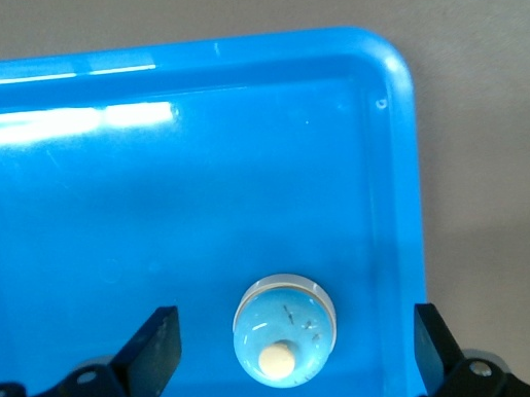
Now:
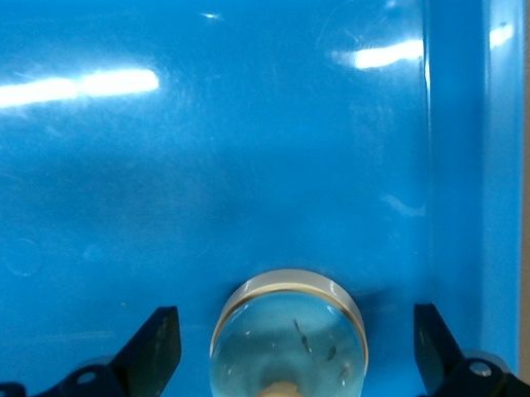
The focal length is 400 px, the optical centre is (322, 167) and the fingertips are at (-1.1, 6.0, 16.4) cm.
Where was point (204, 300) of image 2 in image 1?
[228, 296]
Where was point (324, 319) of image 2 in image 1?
[303, 304]
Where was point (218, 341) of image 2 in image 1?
[238, 322]
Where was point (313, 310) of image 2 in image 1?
[296, 299]
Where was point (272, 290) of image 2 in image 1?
[271, 287]
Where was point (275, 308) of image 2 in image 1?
[272, 298]
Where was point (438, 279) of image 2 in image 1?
[377, 266]
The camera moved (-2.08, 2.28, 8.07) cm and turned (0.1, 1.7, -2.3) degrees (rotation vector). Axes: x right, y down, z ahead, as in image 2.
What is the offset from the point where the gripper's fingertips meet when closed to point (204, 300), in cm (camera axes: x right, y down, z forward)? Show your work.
Match in image 1: (228, 296)
Lens distortion: small
Without the rotation = (228, 296) rotated by (-0.1, -1.7, 2.3) degrees = (210, 294)
Disparity in x = 210 - 204 = 6 px, too small to triangulate
Depth ≈ 16.9 cm
Right of the camera = (x - centre x) * depth / focal length = (204 - 322) * 16.9 / 400 = -5.0 cm
Down from the camera = (y - centre y) * depth / focal length = (300 - 167) * 16.9 / 400 = 5.6 cm
From the fingertips = (right, down, depth) - fingertips = (-5.0, 5.6, 16.9) - (-1.1, 6.0, 16.4) = (-3.9, -0.4, 0.5) cm
If I closed now, would that point be between the fingertips? maybe
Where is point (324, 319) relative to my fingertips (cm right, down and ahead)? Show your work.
Match in image 1: (303, 304)
Lens distortion: small
Without the rotation = (303, 304) rotated by (-0.1, -1.7, 2.3) degrees = (286, 304)
Disparity in x = 286 - 324 = -38 px
Pixels from centre = 286 - 322 = -36 px
Depth = (focal length * move right - pixels from centre * move ahead) / disparity = (400 * (-2.08) - (-36) * 8.07) / (-38) = (-832 - (-290.52)) / (-38) = -541.48 / (-38) = 14.2 cm
Right of the camera = (x - centre x) * depth / focal length = (324 - 322) * 14.2 / 400 = 0.1 cm
Down from the camera = (y - centre y) * depth / focal length = (319 - 167) * 14.2 / 400 = 5.4 cm
From the fingertips = (right, down, depth) - fingertips = (0.1, 5.4, 14.2) - (-1.1, 6.0, 16.4) = (1.2, -0.6, -2.2) cm
If I closed now, would that point be between the fingertips? yes
